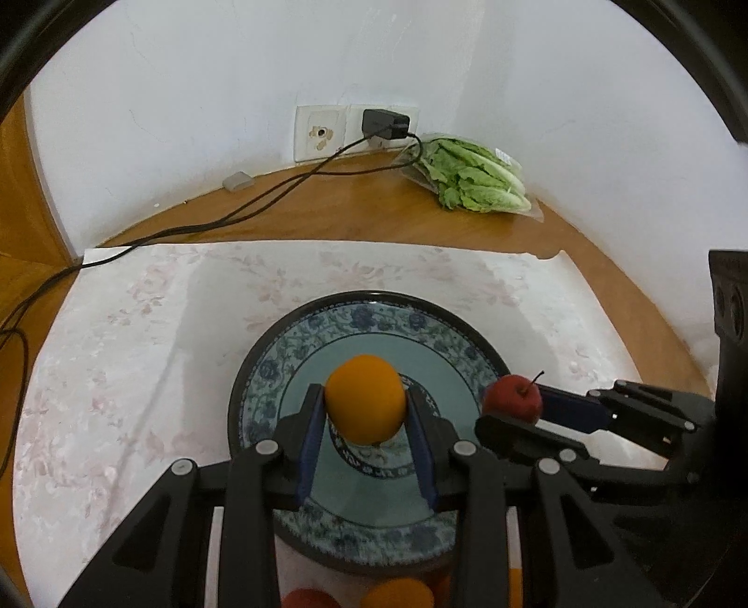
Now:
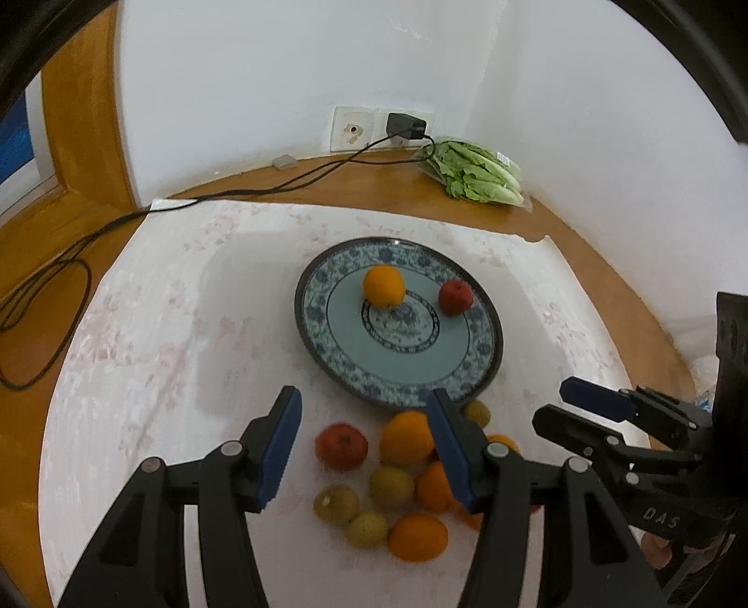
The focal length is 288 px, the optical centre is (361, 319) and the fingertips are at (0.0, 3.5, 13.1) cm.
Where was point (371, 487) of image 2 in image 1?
out of view
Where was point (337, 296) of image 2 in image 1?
[293, 397]
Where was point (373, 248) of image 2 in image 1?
[344, 310]
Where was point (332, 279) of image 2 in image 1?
[285, 370]
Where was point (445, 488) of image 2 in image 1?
out of view
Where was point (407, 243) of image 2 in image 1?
[393, 298]
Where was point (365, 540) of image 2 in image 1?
out of view
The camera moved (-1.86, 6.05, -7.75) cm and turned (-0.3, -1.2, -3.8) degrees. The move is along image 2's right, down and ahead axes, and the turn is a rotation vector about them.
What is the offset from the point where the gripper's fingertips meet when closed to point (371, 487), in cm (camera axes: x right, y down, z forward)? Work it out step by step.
Match in image 1: out of view, so can't triangulate
Depth ~ 14.3 cm
Right of the camera ~ 0.6 cm
Down from the camera ~ 9.4 cm
Offset = (right, down, depth) - fingertips = (0.6, 9.4, 14.3) - (0.0, 3.5, 13.1) = (0.6, 5.9, 1.2) cm
Would the fingertips close on that exact spot? no
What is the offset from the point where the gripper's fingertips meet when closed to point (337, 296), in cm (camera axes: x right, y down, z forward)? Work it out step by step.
Match in image 1: (293, 397)
Lens distortion: small
Corrected for the turn = (293, 397) rotated by (0.3, 1.2, 3.8) degrees = (294, 391)
Shift in y = 391 - 296 = 95 px
Pixels from centre = 391 - 319 = 72 px
Depth = (focal length * move down - pixels from centre * move ahead) / shift = (288 * 6.05 - 72 * (-7.75)) / 95 = (1742.4 - (-558)) / 95 = 2300.4 / 95 = 24.2 cm
Right of the camera = (x - centre x) * depth / focal length = (337 - 361) * 24.2 / 288 = -2.0 cm
Down from the camera = (y - centre y) * depth / focal length = (296 - 319) * 24.2 / 288 = -1.9 cm
Offset = (right, down, depth) - fingertips = (-2.0, -1.9, 24.2) - (0.0, 3.5, 13.1) = (-2.0, -5.4, 11.1) cm
Would the fingertips close on that exact spot? no
